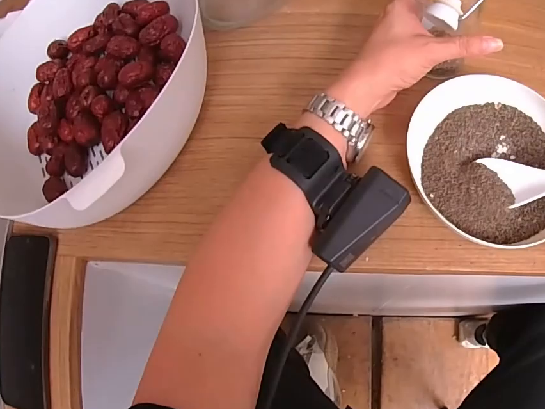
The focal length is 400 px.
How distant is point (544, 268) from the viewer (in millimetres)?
247

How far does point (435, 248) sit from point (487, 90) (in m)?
0.14

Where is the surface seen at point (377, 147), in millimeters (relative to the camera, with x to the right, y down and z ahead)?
(81, -46, 302)

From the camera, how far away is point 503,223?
246 millimetres

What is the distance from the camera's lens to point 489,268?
25.6 cm

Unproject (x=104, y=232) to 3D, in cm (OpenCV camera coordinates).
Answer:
(-15.1, 2.0, 32.6)

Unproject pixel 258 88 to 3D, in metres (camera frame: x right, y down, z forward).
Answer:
(-0.016, -0.101, 0.341)

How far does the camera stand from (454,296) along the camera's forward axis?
35.39 inches

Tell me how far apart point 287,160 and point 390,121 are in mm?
112

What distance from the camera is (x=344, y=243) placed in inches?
9.51

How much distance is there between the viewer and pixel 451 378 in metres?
0.86

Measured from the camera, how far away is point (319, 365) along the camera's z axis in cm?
84.6

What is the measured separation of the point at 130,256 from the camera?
316 millimetres

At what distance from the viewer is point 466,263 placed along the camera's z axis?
0.26 m
